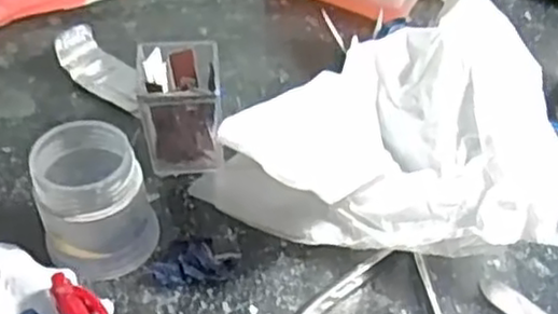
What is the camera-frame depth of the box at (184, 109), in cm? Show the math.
Opposite edges: (175, 41), (182, 175)
Physical span across the line of sight ≈ 5.9 cm
Span in the image = √((182 - 175)² + (175 - 41)²) = 134 px
Focal length ≈ 750 px
Depth = focal length × physical span / span in the image = 750 × 5.9 / 134 = 33.0 cm
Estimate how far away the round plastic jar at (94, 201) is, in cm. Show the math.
Opposite edges: (71, 121), (114, 278)
Physical span across the line of sight ≈ 6.5 cm
Span in the image = √((114 - 71)² + (278 - 121)²) = 163 px
Depth = focal length × physical span / span in the image = 750 × 6.5 / 163 = 29.9 cm
